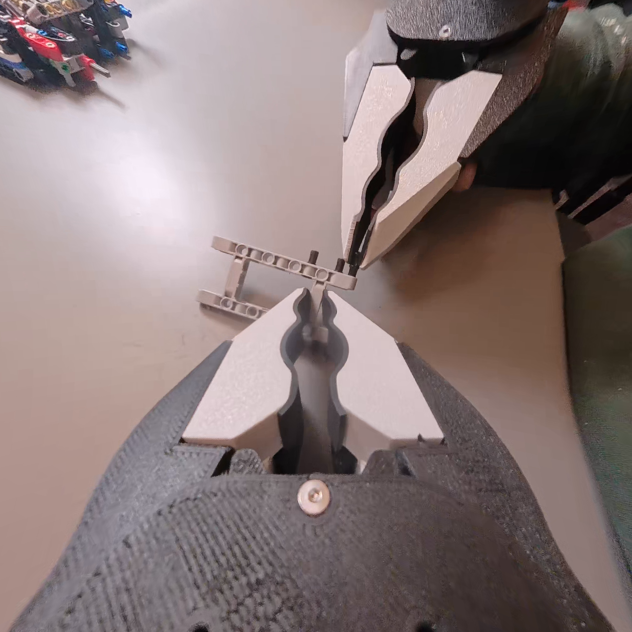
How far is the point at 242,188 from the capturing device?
204 millimetres

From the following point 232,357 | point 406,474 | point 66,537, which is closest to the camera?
point 406,474

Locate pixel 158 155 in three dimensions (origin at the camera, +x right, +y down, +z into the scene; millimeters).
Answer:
(-120, -122, 202)

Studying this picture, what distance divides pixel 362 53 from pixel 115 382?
8.60 inches

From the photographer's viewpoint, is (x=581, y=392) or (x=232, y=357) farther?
(x=581, y=392)

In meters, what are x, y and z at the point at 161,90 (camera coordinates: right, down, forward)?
(-0.135, -0.197, 0.231)

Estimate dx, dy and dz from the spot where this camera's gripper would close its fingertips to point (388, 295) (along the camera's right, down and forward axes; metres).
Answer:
(0.052, 0.000, 0.036)

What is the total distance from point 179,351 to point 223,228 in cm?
9.0

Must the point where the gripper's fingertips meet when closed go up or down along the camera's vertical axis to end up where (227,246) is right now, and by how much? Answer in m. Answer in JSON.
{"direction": "up", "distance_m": 0.026}

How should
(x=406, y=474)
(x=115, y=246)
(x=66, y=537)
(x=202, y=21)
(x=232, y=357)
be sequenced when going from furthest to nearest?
(x=202, y=21), (x=115, y=246), (x=66, y=537), (x=232, y=357), (x=406, y=474)

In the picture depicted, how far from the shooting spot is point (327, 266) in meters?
0.190

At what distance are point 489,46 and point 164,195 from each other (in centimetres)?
20.2

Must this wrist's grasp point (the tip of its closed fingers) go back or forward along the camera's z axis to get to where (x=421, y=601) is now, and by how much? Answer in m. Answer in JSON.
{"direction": "back", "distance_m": 0.114}

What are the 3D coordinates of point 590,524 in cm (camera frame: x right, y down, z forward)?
(15.5, 11.8, 15.0)

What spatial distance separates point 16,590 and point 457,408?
0.176m

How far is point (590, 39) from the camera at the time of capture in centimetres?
17.5

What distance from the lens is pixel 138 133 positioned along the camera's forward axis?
0.207 metres

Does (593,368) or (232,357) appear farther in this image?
(593,368)

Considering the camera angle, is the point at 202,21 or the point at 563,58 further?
the point at 202,21

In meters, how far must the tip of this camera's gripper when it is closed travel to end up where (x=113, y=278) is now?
0.121

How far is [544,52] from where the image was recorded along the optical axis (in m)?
0.113

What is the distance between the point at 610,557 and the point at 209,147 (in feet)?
1.221

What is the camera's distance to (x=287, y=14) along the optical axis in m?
0.323

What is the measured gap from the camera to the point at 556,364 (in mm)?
190

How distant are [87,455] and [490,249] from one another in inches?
11.82

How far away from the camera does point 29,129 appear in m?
0.190

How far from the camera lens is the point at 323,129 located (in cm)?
24.9
